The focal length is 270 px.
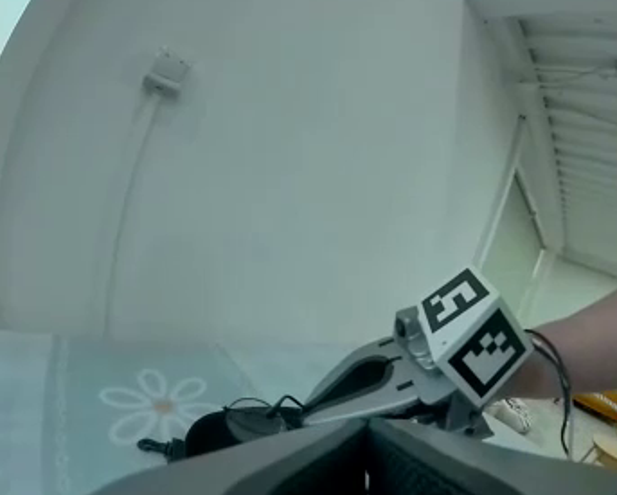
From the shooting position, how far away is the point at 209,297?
2.345 ft

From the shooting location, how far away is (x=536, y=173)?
1.960 m

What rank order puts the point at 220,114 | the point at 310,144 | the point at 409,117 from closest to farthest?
the point at 220,114, the point at 310,144, the point at 409,117

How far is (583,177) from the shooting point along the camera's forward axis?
1.787m

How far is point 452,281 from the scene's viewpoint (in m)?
0.202

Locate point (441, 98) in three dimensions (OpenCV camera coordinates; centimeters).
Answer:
(52.9, -65.4, 100.8)

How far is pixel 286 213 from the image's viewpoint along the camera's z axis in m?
0.783

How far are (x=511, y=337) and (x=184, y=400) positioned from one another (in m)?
0.371

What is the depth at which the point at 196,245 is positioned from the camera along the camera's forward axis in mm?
673

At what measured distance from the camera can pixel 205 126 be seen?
0.622m

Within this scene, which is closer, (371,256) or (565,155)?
(371,256)

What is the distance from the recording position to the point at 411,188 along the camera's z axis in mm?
1043

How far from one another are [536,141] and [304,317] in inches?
86.69

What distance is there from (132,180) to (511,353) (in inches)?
27.85

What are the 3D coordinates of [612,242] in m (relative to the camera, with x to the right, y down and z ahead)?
(3.895, -0.240, 2.224)

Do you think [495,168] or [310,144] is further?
[495,168]

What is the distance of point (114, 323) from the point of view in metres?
0.595

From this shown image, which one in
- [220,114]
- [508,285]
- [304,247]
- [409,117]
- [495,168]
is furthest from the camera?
[508,285]

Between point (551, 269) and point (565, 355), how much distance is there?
471.8 cm

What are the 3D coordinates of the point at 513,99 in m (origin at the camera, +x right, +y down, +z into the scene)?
(1.261, -1.022, 1.373)

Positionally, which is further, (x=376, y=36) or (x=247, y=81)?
(x=376, y=36)

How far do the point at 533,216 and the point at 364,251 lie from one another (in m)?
2.881

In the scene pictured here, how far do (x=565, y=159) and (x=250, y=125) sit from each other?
2.705 m
